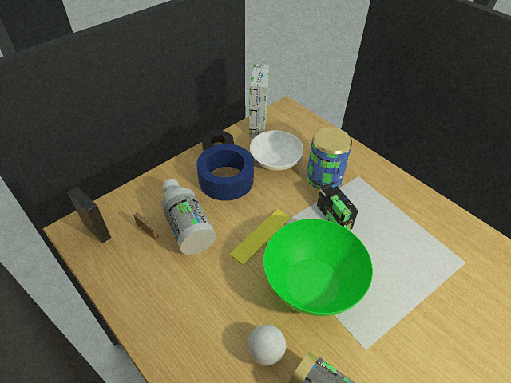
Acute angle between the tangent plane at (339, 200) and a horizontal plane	1°
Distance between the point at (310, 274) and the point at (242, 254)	0.122 m
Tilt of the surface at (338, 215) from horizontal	89°
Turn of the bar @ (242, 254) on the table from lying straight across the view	49°
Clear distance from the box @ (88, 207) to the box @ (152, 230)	0.049 m
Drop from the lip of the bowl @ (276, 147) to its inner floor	0.033 m
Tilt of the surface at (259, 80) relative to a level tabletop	0°
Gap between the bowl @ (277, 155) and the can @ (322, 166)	0.019 m
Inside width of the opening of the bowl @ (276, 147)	0.107 m
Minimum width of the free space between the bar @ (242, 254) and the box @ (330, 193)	0.062 m
